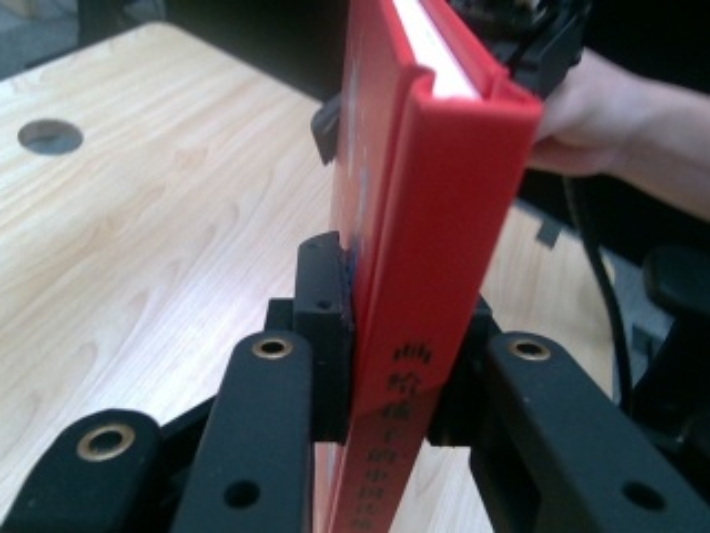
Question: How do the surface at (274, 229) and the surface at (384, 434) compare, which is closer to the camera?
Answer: surface at (384, 434)

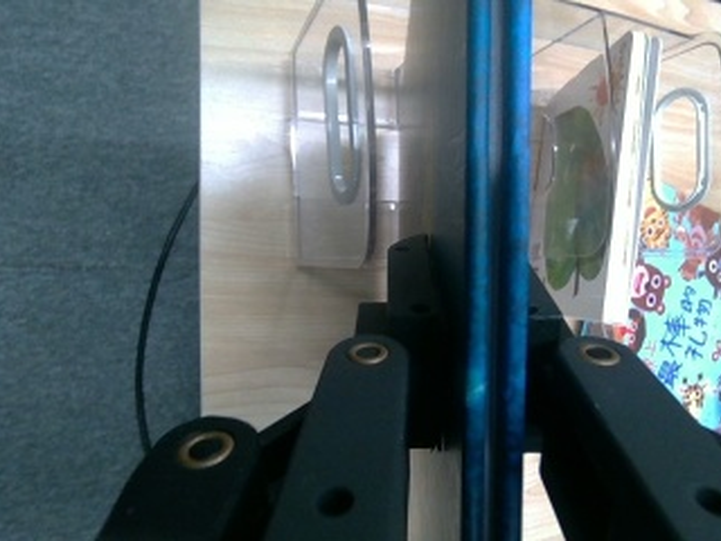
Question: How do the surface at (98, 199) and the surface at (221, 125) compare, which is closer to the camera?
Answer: surface at (221, 125)

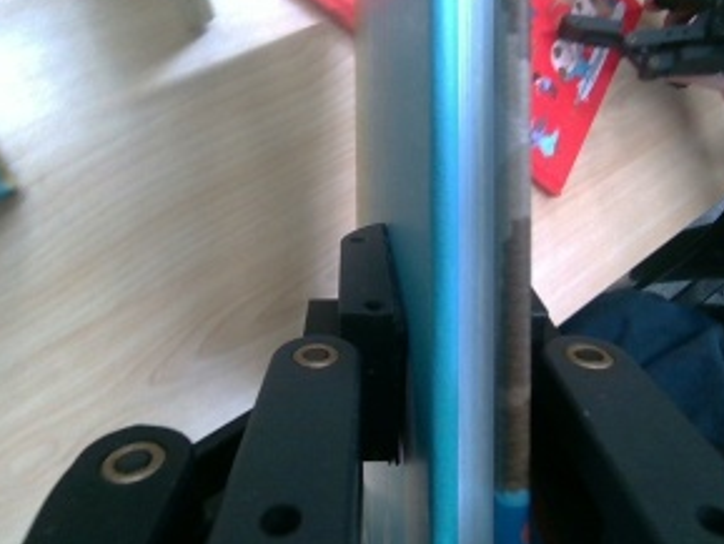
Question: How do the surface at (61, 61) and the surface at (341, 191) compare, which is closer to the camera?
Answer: surface at (61, 61)

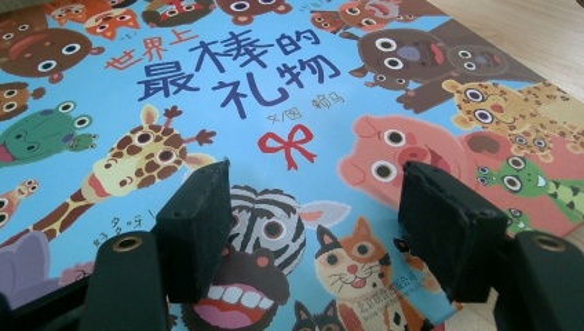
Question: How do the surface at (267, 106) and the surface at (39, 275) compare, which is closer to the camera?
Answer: surface at (39, 275)

